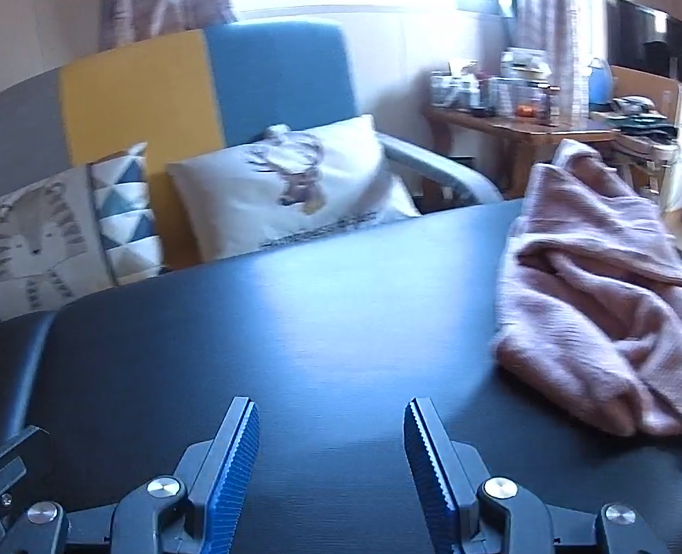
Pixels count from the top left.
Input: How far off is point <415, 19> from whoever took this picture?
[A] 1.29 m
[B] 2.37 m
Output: [A]
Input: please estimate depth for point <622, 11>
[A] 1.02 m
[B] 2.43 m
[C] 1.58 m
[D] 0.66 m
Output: [C]
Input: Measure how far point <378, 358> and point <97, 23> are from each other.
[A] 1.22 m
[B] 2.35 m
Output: [A]
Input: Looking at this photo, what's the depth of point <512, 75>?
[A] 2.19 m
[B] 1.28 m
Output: [B]
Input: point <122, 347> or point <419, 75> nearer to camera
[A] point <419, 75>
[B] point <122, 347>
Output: [B]
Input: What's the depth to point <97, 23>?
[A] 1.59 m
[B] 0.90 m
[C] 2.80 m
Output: [B]
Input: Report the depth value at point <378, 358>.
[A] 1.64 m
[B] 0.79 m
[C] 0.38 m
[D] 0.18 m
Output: [C]
